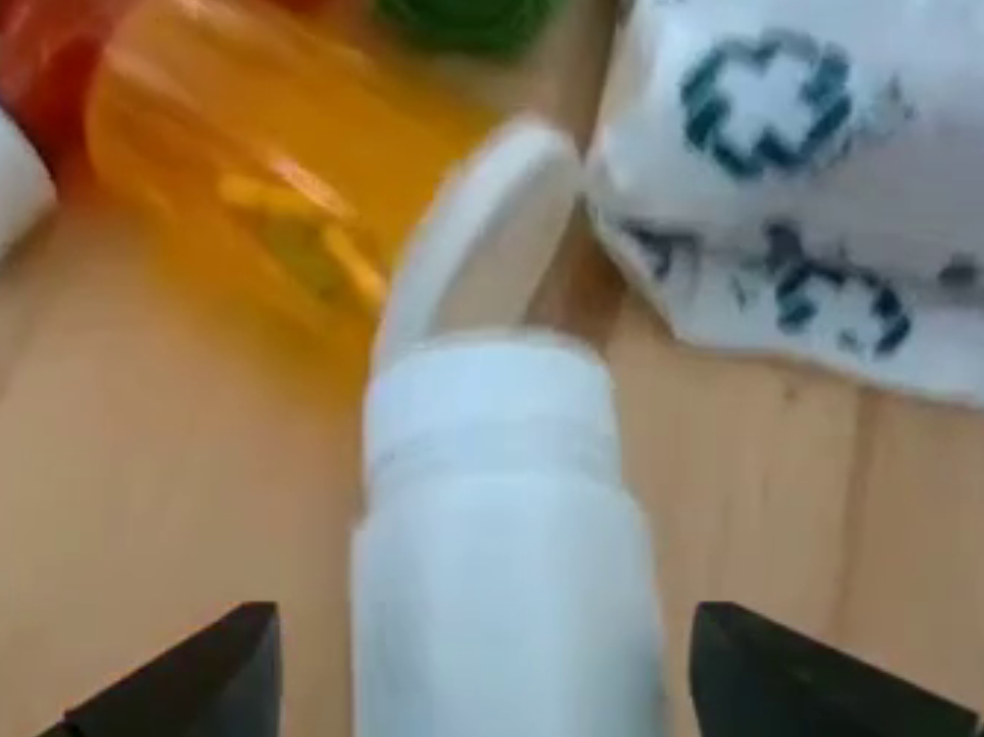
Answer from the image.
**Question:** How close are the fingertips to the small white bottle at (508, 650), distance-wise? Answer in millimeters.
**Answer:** Approximately 5 millimeters

